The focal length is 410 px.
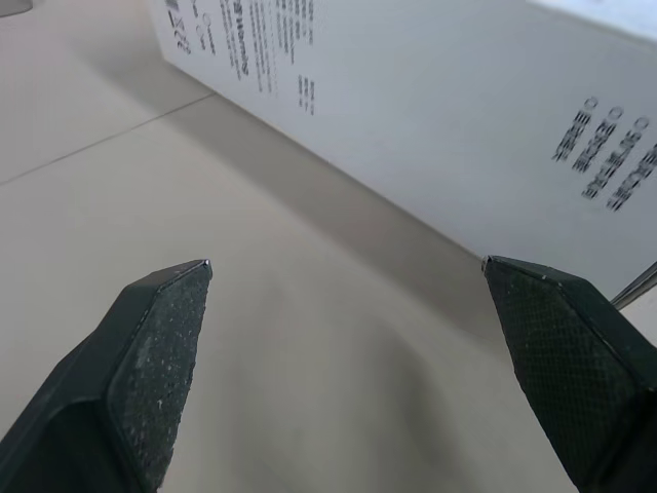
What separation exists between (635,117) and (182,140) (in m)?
0.171

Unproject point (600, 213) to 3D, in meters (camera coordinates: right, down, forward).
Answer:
(0.071, -0.008, 0.104)

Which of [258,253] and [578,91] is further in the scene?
[258,253]

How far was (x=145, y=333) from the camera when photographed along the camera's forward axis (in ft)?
0.213

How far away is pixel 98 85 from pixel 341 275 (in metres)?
0.179

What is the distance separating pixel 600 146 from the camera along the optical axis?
96 millimetres

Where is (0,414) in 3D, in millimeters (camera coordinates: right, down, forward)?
(-83, 43, 101)

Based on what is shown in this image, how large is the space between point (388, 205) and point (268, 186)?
5.1cm

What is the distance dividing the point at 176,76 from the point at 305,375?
0.187m

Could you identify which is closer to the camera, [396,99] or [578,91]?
[578,91]

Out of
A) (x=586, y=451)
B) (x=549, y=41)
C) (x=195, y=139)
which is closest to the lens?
(x=586, y=451)

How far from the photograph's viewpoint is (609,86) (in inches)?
3.45

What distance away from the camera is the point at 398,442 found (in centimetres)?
10.6

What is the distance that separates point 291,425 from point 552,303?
72 mm

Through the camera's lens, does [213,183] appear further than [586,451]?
Yes

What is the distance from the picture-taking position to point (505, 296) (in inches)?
3.56

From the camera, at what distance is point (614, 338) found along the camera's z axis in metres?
0.061

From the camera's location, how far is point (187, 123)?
0.197 m

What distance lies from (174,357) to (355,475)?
58 mm

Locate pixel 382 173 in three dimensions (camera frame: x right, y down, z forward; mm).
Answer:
(21, -28, 159)

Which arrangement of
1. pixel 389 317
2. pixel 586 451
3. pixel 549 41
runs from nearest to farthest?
pixel 586 451
pixel 549 41
pixel 389 317

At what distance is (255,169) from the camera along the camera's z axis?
6.95 inches

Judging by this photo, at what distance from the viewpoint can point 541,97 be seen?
0.098 metres
